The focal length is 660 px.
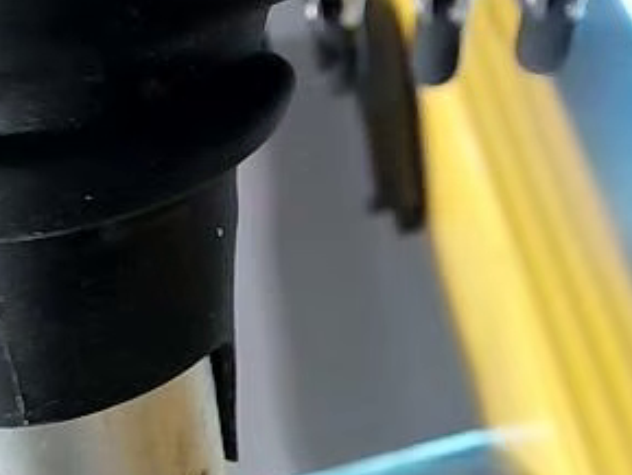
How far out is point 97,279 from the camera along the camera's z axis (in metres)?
0.068

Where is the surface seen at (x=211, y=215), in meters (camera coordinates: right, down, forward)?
(-0.011, -0.003, 0.073)

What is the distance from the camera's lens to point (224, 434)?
0.096 metres

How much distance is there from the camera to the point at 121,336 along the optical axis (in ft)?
0.244

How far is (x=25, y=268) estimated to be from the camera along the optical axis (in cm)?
6.6

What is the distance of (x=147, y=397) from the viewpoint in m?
0.081

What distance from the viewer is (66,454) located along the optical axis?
0.268ft

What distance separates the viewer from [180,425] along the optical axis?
0.087 metres

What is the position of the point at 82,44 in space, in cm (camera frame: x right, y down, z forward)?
(-1.9, -1.6, 5.3)

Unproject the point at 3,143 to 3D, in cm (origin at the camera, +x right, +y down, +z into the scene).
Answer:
(-2.7, -0.8, 5.7)

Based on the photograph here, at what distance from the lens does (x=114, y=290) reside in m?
0.070

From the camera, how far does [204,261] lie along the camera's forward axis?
0.249ft
